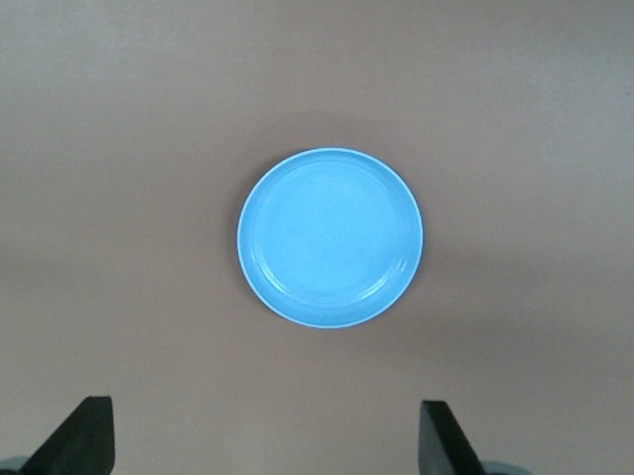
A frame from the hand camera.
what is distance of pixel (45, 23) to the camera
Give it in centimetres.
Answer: 51 centimetres
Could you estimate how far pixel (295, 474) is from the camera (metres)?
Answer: 0.64 metres
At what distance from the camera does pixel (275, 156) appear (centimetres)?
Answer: 55 centimetres
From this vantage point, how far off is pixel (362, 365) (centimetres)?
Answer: 61 centimetres
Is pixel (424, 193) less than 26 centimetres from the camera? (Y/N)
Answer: N
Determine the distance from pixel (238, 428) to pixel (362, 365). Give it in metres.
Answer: 0.17 metres
